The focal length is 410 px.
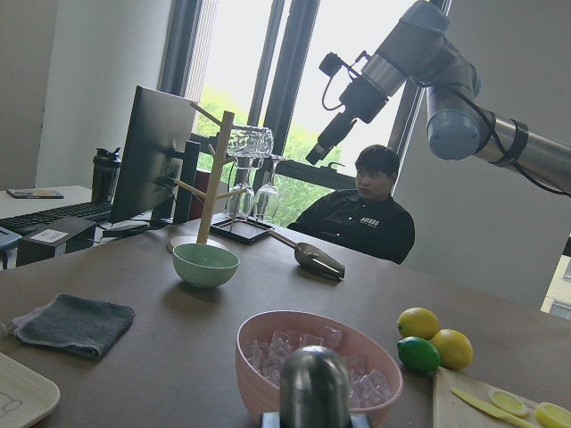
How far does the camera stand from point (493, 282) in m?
2.212

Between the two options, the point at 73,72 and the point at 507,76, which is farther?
the point at 73,72

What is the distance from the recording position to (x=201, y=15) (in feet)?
9.903

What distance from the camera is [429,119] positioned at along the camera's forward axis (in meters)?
0.771

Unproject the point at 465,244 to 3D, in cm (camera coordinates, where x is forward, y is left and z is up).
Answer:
(223.0, -96.4, -15.3)

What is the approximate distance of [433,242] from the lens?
2.280 metres

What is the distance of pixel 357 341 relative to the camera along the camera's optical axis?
56.3 centimetres

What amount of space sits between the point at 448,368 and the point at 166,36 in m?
2.875

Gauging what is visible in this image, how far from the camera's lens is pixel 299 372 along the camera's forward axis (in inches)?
6.21

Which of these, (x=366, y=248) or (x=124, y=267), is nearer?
(x=124, y=267)

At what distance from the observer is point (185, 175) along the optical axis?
1.195 metres

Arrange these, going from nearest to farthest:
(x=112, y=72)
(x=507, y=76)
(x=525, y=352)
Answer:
(x=525, y=352)
(x=507, y=76)
(x=112, y=72)

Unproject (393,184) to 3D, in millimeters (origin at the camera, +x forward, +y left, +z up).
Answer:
(2057, -530, 160)

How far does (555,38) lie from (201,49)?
7.353 ft

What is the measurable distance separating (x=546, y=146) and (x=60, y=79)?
87.92 inches

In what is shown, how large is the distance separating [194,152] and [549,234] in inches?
73.86

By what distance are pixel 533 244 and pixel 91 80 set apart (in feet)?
8.389

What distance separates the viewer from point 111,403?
461 mm

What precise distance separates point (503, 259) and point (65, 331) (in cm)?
218.0

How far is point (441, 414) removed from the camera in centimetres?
57.2

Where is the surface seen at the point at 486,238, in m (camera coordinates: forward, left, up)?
(2.196, -1.062, -0.117)

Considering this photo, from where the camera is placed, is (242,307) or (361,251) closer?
(242,307)

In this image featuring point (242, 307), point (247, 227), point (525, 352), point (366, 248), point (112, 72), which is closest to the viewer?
point (242, 307)
